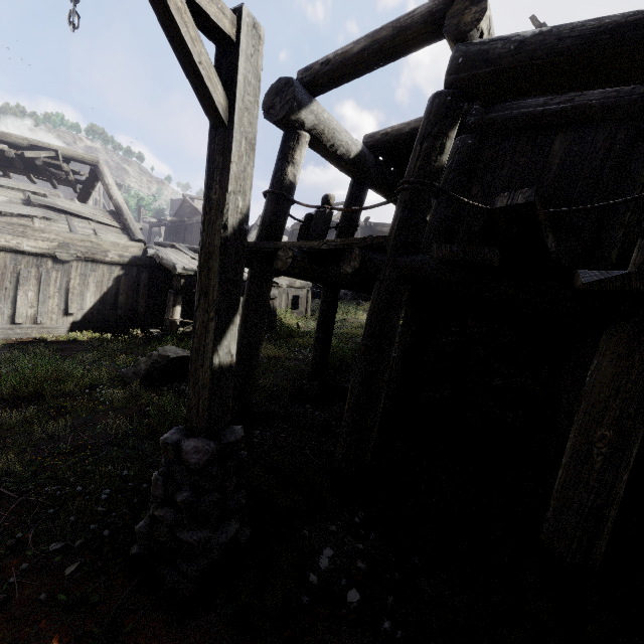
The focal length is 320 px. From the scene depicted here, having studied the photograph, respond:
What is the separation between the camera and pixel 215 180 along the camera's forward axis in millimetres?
2729

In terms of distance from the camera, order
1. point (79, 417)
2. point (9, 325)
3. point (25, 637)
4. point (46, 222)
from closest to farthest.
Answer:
1. point (25, 637)
2. point (79, 417)
3. point (9, 325)
4. point (46, 222)

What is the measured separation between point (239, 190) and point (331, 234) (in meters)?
31.0

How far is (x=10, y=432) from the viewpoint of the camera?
4.80m

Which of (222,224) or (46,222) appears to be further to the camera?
(46,222)

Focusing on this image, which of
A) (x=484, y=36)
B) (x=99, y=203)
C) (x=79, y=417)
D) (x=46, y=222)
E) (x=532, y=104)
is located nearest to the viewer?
(x=484, y=36)

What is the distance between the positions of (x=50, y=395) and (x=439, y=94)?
7.80 m

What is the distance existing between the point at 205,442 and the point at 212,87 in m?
2.87

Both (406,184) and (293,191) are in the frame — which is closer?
(406,184)

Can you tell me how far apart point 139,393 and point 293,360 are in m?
4.54

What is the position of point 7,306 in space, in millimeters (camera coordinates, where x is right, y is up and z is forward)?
(-8881, 440, 9094)

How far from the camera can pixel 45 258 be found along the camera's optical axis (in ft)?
31.4

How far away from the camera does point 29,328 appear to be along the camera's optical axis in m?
9.50

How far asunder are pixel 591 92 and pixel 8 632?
848 cm

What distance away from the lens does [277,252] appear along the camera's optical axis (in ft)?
16.0

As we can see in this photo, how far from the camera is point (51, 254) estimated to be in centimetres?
959

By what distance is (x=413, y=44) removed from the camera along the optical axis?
402 centimetres

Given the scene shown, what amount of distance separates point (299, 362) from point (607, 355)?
25.6 feet

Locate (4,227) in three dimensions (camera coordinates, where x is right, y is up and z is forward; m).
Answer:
(-8.65, 2.56, 8.77)

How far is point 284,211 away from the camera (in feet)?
16.6

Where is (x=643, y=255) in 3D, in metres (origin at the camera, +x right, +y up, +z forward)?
(2.74, 0.57, 2.75)

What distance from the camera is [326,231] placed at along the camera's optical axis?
4.64 metres
